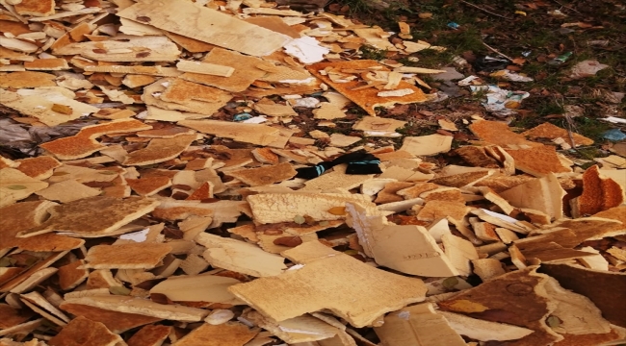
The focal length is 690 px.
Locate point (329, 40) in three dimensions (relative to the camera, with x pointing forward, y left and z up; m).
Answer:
(6.45, -0.16, 1.24)

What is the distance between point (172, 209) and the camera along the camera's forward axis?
3.49 m

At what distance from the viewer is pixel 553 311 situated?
278 centimetres

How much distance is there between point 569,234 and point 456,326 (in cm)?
83

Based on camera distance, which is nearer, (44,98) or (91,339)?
(91,339)

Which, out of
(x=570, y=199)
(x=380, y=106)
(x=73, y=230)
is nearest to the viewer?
(x=73, y=230)

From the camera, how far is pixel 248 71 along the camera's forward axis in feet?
18.3

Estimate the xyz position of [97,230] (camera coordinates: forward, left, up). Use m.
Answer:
(3.11, 0.97, -0.26)

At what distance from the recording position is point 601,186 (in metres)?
3.69

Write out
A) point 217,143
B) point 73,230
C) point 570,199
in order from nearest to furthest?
point 73,230, point 570,199, point 217,143

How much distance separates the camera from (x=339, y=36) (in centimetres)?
661

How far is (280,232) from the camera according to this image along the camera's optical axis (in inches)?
127

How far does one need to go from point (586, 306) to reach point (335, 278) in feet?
3.37

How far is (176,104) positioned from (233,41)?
111cm

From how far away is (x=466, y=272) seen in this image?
9.87ft

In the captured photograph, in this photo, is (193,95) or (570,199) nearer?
(570,199)

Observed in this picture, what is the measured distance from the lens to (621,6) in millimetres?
7430

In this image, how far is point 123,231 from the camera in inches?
126

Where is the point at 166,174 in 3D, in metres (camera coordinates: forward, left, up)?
(3.98, 0.85, -0.01)

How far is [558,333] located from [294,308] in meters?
1.04

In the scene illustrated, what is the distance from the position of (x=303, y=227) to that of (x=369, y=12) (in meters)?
4.41

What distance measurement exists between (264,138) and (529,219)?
1.93m

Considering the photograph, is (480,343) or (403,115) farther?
(403,115)
